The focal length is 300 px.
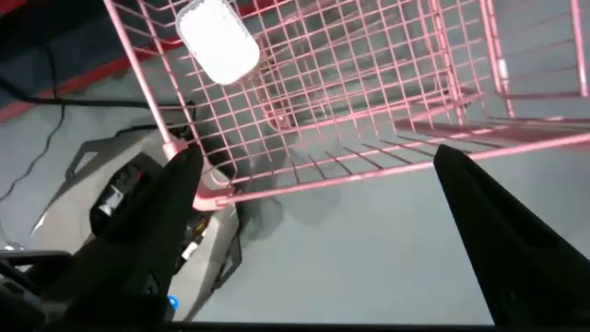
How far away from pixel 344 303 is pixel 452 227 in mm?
498

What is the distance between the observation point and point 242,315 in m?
1.244

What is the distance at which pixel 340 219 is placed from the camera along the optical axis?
1058mm

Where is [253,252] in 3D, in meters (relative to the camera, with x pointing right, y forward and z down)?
(-0.149, 1.138, 0.327)

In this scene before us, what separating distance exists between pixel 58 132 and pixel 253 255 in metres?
0.887

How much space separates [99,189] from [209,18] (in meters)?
0.776

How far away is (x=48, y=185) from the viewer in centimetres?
124.5

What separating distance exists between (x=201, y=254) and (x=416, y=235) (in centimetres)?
72.5

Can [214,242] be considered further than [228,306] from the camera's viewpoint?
No

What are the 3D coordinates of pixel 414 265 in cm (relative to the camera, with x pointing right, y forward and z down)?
(44.4, 108.9, 36.2)

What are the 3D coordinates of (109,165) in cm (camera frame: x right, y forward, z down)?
(-52.6, 86.2, -0.1)

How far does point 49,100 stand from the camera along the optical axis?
98.1cm

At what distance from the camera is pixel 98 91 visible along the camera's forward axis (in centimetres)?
105.6

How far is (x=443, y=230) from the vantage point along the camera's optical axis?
3.421ft

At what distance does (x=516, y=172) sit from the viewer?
1.026 metres

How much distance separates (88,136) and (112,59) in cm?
35.3

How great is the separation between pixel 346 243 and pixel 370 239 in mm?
87

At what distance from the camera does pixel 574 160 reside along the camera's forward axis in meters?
1.002

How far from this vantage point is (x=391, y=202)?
1.031 meters
